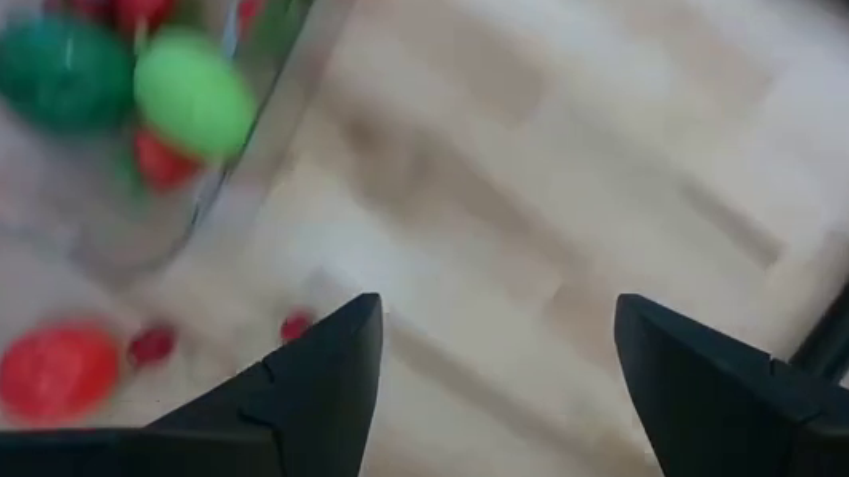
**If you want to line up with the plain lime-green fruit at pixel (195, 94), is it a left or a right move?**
Left.

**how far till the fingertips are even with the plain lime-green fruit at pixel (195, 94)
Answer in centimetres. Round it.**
About 17 cm.

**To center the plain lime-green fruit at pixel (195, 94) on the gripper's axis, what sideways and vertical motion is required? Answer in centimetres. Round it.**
15 cm left, 3 cm up.

